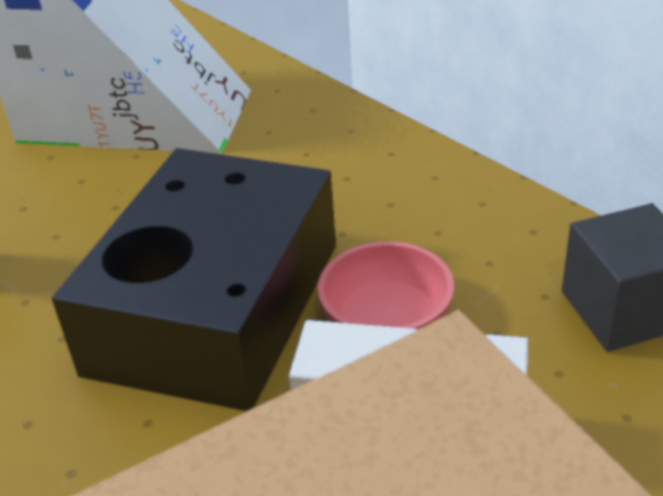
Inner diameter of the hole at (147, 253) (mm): 33 millimeters
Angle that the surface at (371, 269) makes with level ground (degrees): 63 deg
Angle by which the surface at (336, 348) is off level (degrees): 0 deg
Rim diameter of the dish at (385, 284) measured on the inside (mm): 49 millimeters
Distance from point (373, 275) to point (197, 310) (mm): 90 millimeters
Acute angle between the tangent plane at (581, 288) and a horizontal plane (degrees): 90 deg
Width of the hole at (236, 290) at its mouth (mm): 7 millimeters
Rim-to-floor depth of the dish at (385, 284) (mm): 15 millimeters
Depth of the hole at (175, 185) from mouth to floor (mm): 4 millimeters
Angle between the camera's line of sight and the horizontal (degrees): 39 deg
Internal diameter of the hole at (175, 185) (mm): 8 millimeters
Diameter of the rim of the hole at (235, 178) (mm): 9 millimeters
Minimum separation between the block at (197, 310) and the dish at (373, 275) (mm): 7 millimeters
